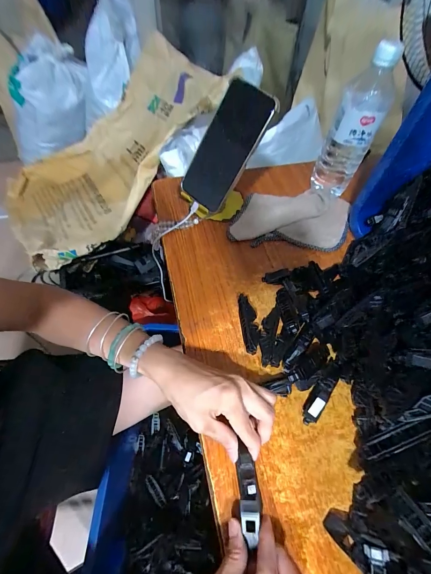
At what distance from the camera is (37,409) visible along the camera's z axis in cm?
41.2

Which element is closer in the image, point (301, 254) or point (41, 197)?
point (301, 254)

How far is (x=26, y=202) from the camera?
0.871 meters

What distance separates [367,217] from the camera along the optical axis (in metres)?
0.424

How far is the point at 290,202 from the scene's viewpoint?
449 mm

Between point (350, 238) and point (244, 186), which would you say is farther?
point (244, 186)

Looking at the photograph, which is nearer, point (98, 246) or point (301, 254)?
point (301, 254)

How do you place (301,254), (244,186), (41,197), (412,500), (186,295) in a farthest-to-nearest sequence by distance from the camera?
(41,197)
(244,186)
(301,254)
(186,295)
(412,500)

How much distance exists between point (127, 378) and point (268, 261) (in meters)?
0.317

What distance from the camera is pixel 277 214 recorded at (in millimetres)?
438

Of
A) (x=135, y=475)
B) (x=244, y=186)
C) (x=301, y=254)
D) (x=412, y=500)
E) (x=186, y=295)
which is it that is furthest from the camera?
(x=135, y=475)

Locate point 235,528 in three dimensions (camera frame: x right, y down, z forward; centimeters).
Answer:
(1.8, 20.9, 22.9)

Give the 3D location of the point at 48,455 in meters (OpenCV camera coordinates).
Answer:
(-0.253, 0.255, 0.400)

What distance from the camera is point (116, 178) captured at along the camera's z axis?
0.832 metres

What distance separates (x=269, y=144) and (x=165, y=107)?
0.419 meters

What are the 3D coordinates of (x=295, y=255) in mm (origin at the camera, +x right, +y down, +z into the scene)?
(126, -49, 419)

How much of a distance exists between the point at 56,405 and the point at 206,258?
0.336m

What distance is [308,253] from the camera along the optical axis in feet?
1.375

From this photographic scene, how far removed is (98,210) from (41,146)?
0.605 m

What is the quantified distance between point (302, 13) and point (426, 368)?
1.605 meters

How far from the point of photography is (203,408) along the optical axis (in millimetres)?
249

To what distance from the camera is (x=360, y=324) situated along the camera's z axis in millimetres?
300

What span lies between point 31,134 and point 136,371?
1.241m
